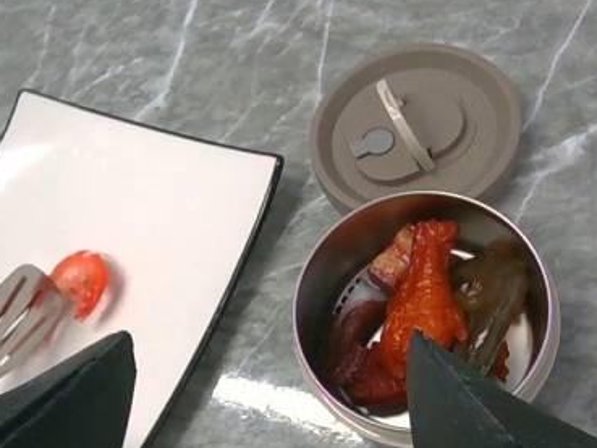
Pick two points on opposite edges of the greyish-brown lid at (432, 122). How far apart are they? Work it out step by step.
True size ≈ 11.2 cm
Opposite edges: (312, 137), (519, 113)
Apparent size = √((519 − 312)² + (137 − 113)²) = 208 px
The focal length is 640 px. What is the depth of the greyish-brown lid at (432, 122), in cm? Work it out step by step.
Depth = focal length × true size ÷ apparent size = 640 × 11.2 ÷ 208 = 34.5 cm
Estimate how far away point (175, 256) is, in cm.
36.5
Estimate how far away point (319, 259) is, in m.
0.30
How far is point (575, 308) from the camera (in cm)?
30.3
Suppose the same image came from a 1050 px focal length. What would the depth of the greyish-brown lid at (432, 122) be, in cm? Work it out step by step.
Depth = focal length × true size ÷ apparent size = 1050 × 11.2 ÷ 208 = 56.5 cm
